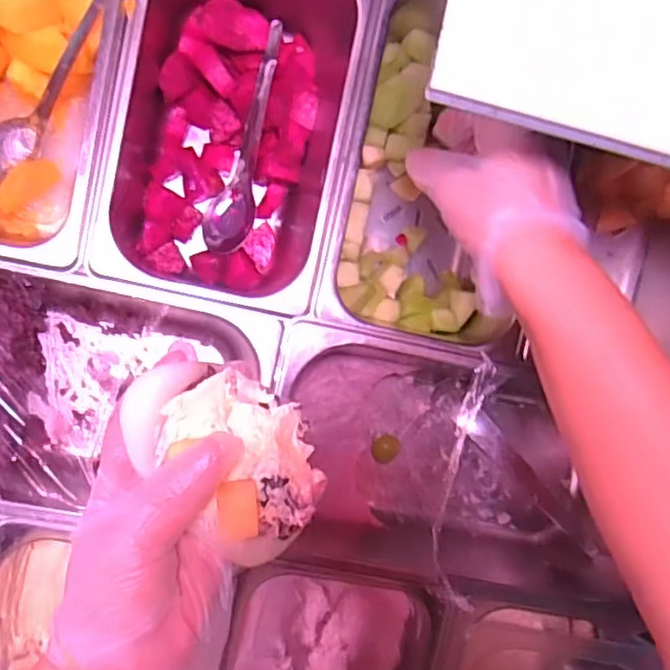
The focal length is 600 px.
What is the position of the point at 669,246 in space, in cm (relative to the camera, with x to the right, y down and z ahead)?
(28.9, -7.5, 56.5)

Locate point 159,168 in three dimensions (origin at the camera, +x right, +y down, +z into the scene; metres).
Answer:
(-0.144, -0.135, 0.486)

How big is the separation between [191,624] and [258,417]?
110 mm

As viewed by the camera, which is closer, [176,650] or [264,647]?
[176,650]

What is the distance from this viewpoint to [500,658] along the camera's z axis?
1.674 feet

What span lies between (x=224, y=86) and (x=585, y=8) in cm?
26.6

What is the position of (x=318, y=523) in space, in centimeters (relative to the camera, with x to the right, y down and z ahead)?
(-1.4, 15.8, 49.4)

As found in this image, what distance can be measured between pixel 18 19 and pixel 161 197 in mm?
152

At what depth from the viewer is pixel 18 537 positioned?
387 mm

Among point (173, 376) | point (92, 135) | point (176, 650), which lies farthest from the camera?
point (92, 135)

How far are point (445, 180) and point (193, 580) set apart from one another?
264 millimetres

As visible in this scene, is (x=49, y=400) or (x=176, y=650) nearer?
(x=176, y=650)

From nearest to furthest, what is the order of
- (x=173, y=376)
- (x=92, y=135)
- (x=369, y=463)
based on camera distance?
(x=173, y=376)
(x=92, y=135)
(x=369, y=463)

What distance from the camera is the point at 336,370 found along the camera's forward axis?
0.496m

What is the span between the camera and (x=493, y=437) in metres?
0.550

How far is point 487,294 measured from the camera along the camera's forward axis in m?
0.358

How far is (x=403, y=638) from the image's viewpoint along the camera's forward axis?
49.3cm

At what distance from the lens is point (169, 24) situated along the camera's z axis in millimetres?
460

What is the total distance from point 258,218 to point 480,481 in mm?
312

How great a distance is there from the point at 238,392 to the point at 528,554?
357 mm

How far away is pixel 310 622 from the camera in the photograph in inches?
18.91

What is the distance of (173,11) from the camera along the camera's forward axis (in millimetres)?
456

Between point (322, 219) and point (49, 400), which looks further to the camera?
point (49, 400)
